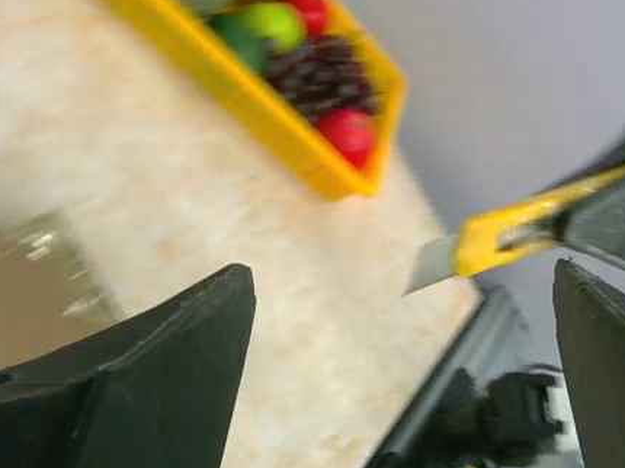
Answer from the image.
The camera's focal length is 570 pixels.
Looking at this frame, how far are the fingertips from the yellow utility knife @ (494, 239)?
7.3 cm.
